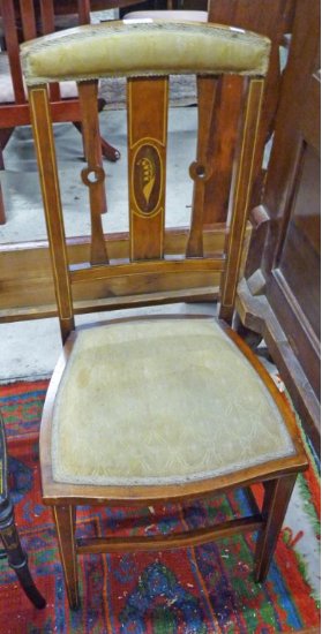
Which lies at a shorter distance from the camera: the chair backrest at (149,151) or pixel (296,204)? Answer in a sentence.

Looking at the chair backrest at (149,151) and pixel (296,204), what sits nearer the lens is the chair backrest at (149,151).

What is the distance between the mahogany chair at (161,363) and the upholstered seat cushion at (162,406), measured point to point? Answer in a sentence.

The actual distance between the mahogany chair at (161,363) and the upholstered seat cushion at (162,406) is close to 10 cm.

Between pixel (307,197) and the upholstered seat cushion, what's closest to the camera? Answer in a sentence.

For pixel (307,197) versus the upholstered seat cushion, closer to the camera is the upholstered seat cushion.

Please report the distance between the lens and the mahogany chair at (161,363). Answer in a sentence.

The estimated depth of the mahogany chair at (161,363) from the camera is 133 cm.

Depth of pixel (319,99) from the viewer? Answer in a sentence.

The distance from the camera to pixel (319,99) is 135 cm.

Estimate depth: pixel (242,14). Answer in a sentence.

The depth of pixel (242,14) is 145 cm.

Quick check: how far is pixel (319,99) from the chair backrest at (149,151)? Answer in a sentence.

In the real scene, pixel (319,99) and the chair backrest at (149,151) are separated by 33 cm, point to point.

